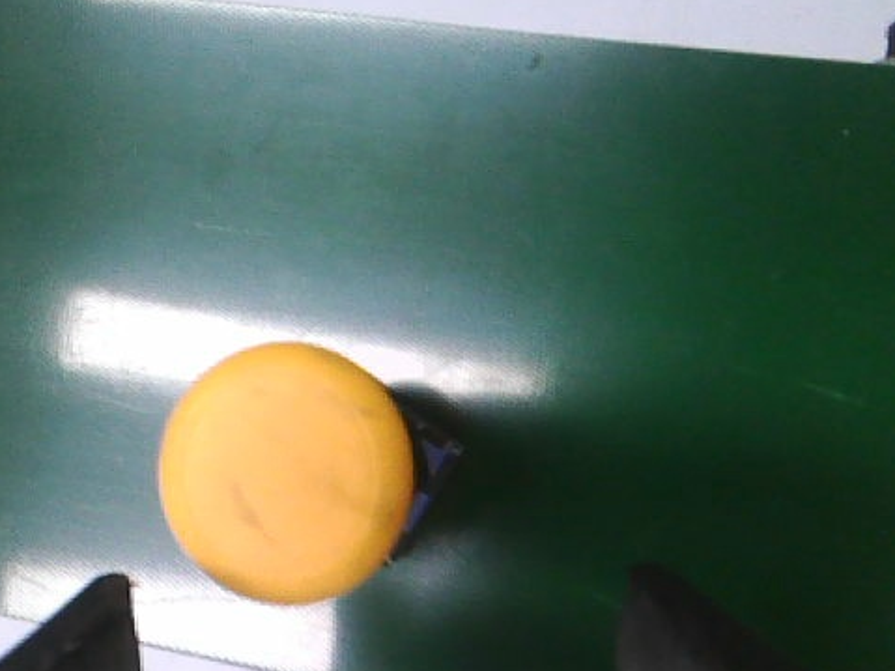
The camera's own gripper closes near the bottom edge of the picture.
delta to the yellow button (gripper frame):
2 centimeters to the left, 2 centimeters up and 2 centimeters forward
